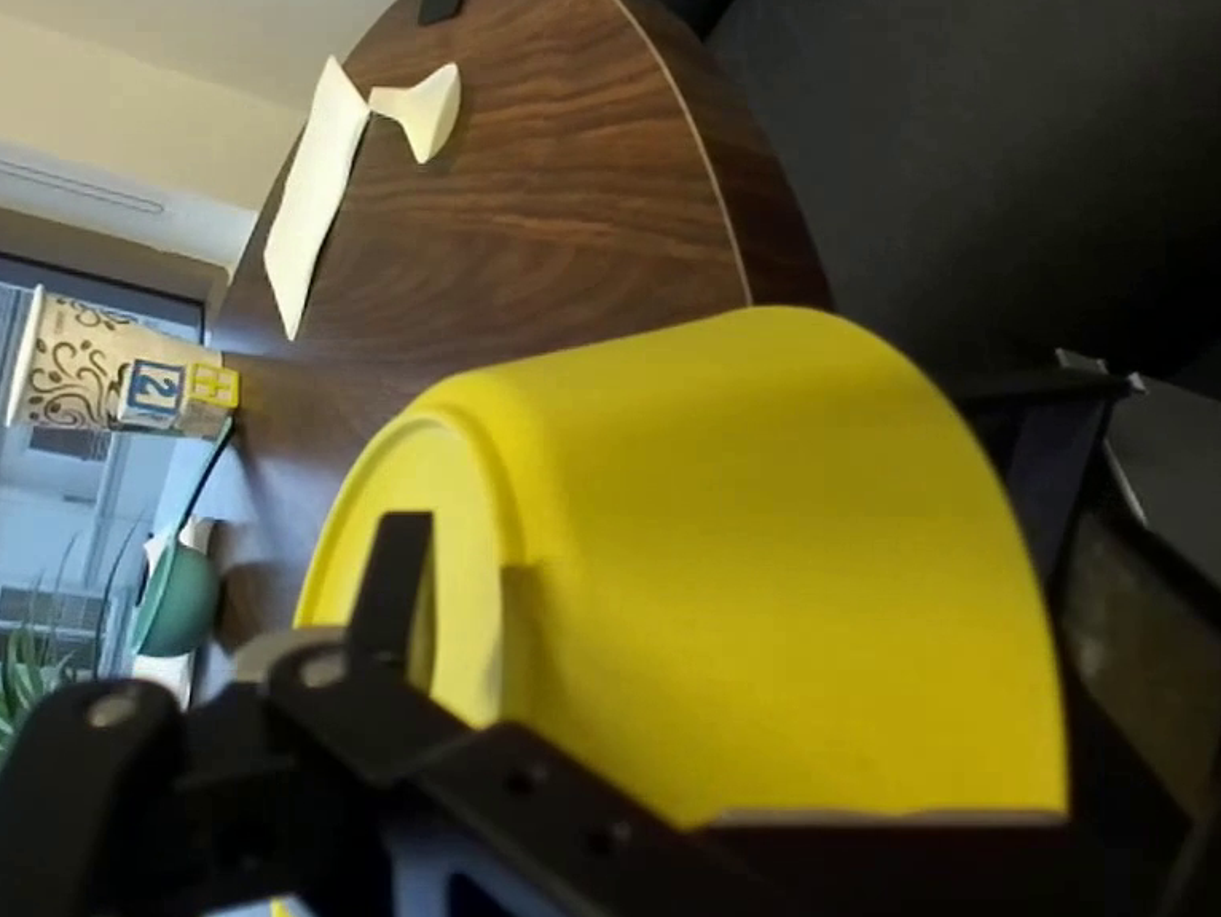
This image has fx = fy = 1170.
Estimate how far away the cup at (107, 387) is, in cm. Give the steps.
Actual size ~ 7.2 cm
Endpoints: (93, 430), (130, 318)
Size in pixels = sqrt((130 - 93)**2 + (430 - 318)**2) = 118 px
Distance from the camera = focal length * actual size / size in pixels = 1170 * 7.2 / 118 = 71.4 cm
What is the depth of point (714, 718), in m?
0.153
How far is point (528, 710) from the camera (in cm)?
15.4
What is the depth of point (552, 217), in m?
0.343
